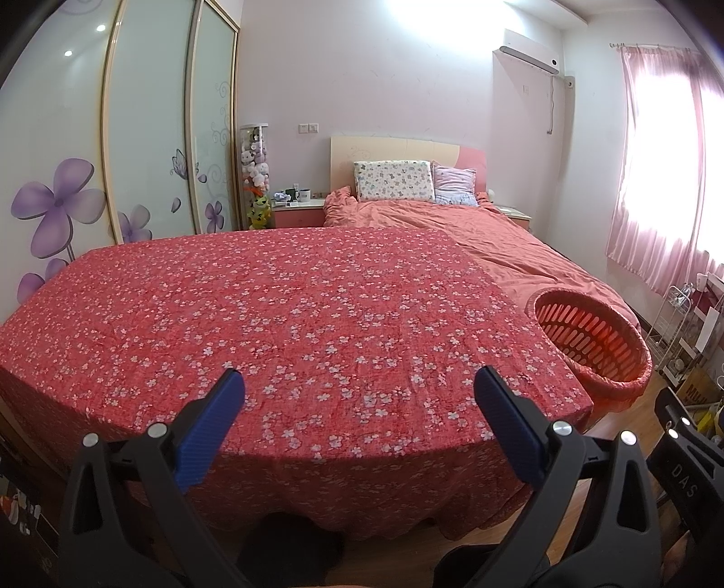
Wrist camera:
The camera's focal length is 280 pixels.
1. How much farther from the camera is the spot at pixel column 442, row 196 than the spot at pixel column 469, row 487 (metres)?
approx. 1.88m
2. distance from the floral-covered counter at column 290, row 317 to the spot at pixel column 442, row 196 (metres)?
approx. 2.13m
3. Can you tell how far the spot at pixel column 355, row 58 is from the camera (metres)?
approx. 1.73m
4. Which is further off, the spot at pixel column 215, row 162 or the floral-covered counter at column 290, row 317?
the spot at pixel column 215, row 162
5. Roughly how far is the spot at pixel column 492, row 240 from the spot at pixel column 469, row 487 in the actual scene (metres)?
approx. 1.45m
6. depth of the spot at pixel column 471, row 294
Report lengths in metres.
approx. 0.40m
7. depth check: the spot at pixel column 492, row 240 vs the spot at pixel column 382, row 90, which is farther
the spot at pixel column 382, row 90
